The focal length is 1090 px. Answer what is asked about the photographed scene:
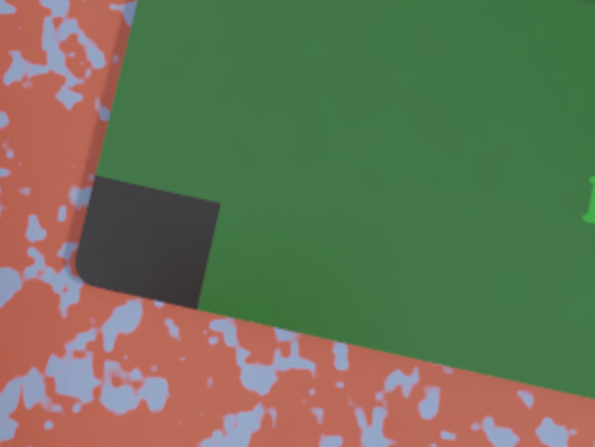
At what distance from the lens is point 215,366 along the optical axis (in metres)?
0.138

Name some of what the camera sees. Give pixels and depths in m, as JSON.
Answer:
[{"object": "card", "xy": [443, 157], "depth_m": 0.142}]

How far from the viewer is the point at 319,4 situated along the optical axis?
0.469 feet

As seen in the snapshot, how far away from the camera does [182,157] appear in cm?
14.0

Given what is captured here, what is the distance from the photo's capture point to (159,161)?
0.458 ft

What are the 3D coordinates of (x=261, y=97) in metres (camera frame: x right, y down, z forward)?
(-0.005, -0.016, 0.141)

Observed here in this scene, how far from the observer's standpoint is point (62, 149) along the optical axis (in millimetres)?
140

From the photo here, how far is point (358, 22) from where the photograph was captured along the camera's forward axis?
143mm

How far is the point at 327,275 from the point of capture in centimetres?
13.9

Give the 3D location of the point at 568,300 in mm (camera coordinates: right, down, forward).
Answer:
(34, 10, 141)

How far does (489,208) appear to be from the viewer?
142 millimetres
